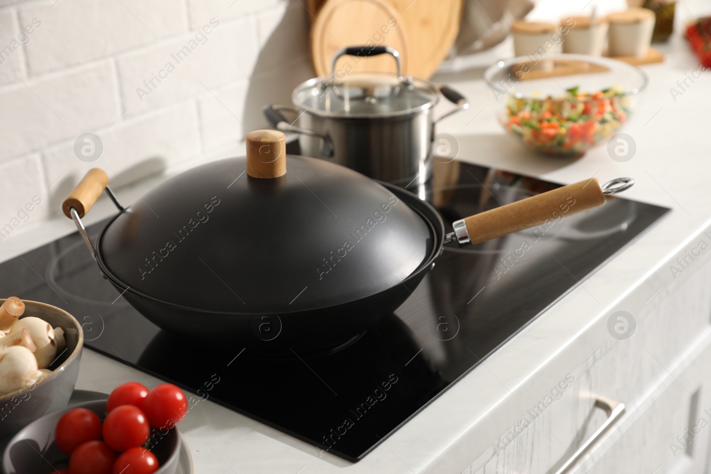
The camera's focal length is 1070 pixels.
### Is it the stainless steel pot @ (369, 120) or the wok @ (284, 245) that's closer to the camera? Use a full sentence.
Out of the stainless steel pot @ (369, 120) and the wok @ (284, 245), closest to the camera is the wok.

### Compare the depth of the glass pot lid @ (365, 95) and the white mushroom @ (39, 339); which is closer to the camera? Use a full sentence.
Between the glass pot lid @ (365, 95) and the white mushroom @ (39, 339), the lens is nearest to the white mushroom.

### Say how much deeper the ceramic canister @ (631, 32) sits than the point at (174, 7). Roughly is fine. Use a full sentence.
Compared with the point at (174, 7), the ceramic canister @ (631, 32) is farther from the lens by 0.5 meters.

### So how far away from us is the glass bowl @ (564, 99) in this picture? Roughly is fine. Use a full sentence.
The glass bowl @ (564, 99) sits 1.5 meters from the camera.

